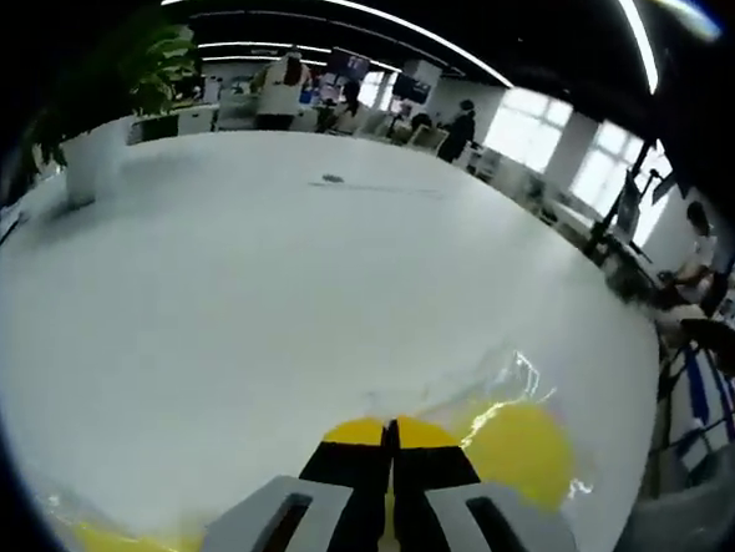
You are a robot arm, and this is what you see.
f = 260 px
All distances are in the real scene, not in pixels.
The Euclidean distance from pixel (430, 181) to pixel (543, 153) measures 172.3 inches.
The Euclidean distance from pixel (424, 203) to pixel (378, 298) measures 11.5 inches.
The Euclidean distance from pixel (212, 218) to pixel (192, 283) measures 4.2 inches.
Relative to the camera, pixel (329, 405) sits at a depth of 5.3 inches.
Measured from the camera, the farther of pixel (378, 298) and pixel (424, 203) is pixel (424, 203).
The estimated depth of pixel (543, 153) from the camera is 134.2 inches.
Measured from the camera, the farther of pixel (212, 218) and pixel (430, 181) is pixel (430, 181).
From where the picture was taken, pixel (192, 283) is about 6.8 inches away.
